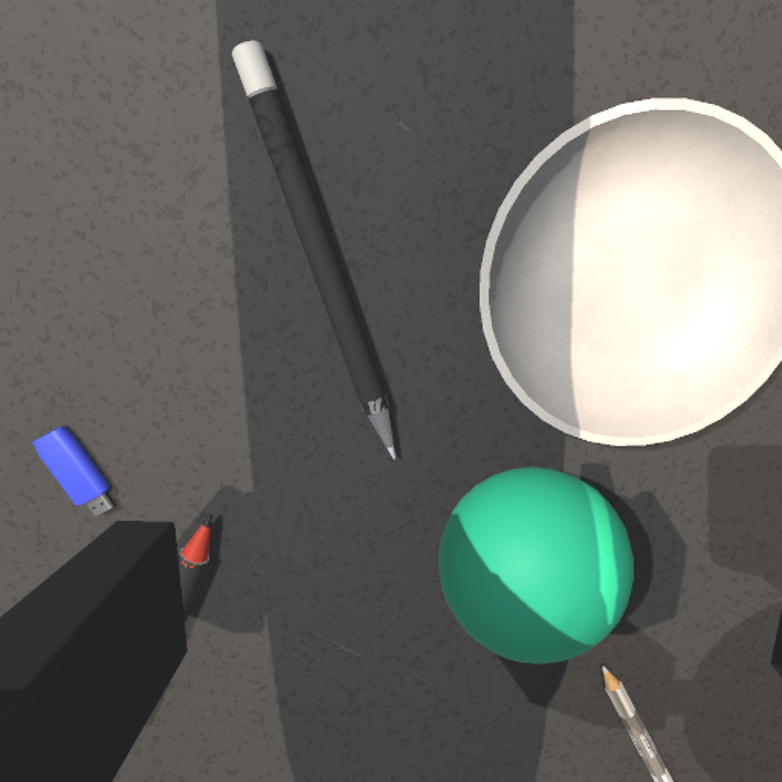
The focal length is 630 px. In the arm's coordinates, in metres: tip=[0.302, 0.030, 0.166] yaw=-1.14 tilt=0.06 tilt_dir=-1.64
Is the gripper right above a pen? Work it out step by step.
Pen: at (312, 232)
Going straight down, the gripper lands at: (427, 377)
Offset right in the image ≈ -0.040 m
Offset up in the image ≈ 0.050 m
Image right, in the arm's axes = (cos(yaw), sin(yaw)) = (cos(-1.14), sin(-1.14)) = (0.418, -0.909)
Image up, in the arm's axes = (-sin(yaw), cos(yaw)) = (0.909, 0.418)
Move = offset right * image right + offset up * image up = -0.040 * (0.418, -0.909) + 0.050 * (0.909, 0.418) = (0.029, 0.057) m
Goal = tip + move = (0.302, 0.030) + (0.029, 0.057) = (0.331, 0.087) m
Length of the move = sqrt(0.029^2 + 0.057^2) = 0.064 m
Lined up (within 0.02 m)? 0.064 >= 0.02, so no
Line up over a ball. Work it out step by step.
Ball: at (536, 565)
Going straight down, the gripper lands at: (427, 377)
Offset right in the image ≈ 0.030 m
Offset up in the image ≈ -0.042 m
Image right, in the arm's axes = (cos(yaw), sin(yaw)) = (cos(-1.14), sin(-1.14)) = (0.418, -0.909)
Image up, in the arm's axes = (-sin(yaw), cos(yaw)) = (0.909, 0.418)
Move = offset right * image right + offset up * image up = 0.030 * (0.418, -0.909) + (-0.042) * (0.909, 0.418) = (-0.026, -0.045) m
Goal = tip + move = (0.302, 0.030) + (-0.026, -0.045) = (0.276, -0.015) m
Length of the move = sqrt((-0.026)^2 + (-0.045)^2) = 0.052 m
Lined up already (within 0.02 m)? 0.052 >= 0.02, so no
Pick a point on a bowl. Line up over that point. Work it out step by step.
Bowl: at (648, 272)
Going straight down, the gripper lands at: (427, 377)
Offset right in the image ≈ 0.076 m
Offset up in the image ≈ 0.039 m
Image right, in the arm's axes = (cos(yaw), sin(yaw)) = (cos(-1.14), sin(-1.14)) = (0.418, -0.909)
Image up, in the arm's axes = (-sin(yaw), cos(yaw)) = (0.909, 0.418)
Move = offset right * image right + offset up * image up = 0.076 * (0.418, -0.909) + 0.039 * (0.909, 0.418) = (0.067, -0.053) m
Goal = tip + move = (0.302, 0.030) + (0.067, -0.053) = (0.369, -0.023) m
Length of the move = sqrt(0.067^2 + (-0.053)^2) = 0.085 m
Lined up already (within 0.02 m)? 0.085 >= 0.02, so no
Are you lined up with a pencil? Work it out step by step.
Pencil: at (645, 746)
Going straight down, the gripper lands at: (427, 377)
Offset right in the image ≈ 0.101 m
Offset up in the image ≈ -0.168 m
Image right, in the arm's axes = (cos(yaw), sin(yaw)) = (cos(-1.14), sin(-1.14)) = (0.418, -0.909)
Image up, in the arm's axes = (-sin(yaw), cos(yaw)) = (0.909, 0.418)
Move = offset right * image right + offset up * image up = 0.101 * (0.418, -0.909) + (-0.168) * (0.909, 0.418) = (-0.110, -0.162) m
Goal = tip + move = (0.302, 0.030) + (-0.110, -0.162) = (0.192, -0.132) m
Length of the move = sqrt((-0.110)^2 + (-0.162)^2) = 0.196 m
Lined up (within 0.02 m)? 0.196 >= 0.02, so no
